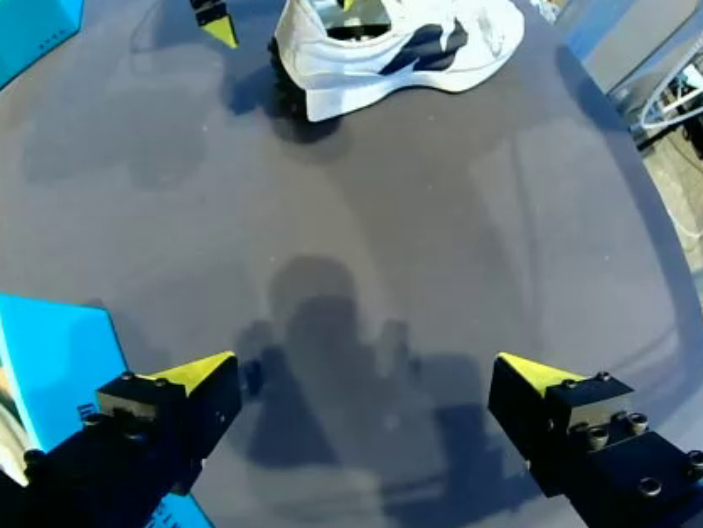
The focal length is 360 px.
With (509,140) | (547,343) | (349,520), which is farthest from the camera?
(509,140)

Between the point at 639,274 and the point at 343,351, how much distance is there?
34.9 centimetres

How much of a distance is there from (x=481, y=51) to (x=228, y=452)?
44.8cm

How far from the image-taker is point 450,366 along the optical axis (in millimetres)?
291

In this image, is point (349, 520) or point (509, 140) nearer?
point (349, 520)

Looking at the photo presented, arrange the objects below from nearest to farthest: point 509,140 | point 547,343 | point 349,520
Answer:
point 349,520, point 547,343, point 509,140

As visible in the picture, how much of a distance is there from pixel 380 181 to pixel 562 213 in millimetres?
195

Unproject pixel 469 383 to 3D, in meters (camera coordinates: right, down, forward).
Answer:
(0.102, 0.107, 0.290)

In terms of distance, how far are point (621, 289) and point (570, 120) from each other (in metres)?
0.208

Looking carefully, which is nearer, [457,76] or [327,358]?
[327,358]

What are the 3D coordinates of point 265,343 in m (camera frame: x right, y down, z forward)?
(-0.071, 0.066, 0.283)

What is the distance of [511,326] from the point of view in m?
0.300

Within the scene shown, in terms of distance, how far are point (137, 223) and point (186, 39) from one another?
224 millimetres

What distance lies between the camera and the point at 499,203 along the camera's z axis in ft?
1.040

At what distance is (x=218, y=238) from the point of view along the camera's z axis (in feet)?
0.962

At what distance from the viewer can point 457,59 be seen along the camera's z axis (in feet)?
0.966

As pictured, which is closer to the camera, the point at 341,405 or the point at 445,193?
the point at 341,405

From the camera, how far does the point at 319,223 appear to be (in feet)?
0.990

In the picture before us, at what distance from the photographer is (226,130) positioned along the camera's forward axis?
0.309 m

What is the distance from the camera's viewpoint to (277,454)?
26.9cm

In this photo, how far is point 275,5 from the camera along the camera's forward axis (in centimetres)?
33.9

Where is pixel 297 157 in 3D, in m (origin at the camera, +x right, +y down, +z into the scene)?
(-0.049, -0.095, 0.309)

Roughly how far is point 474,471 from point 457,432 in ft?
0.157
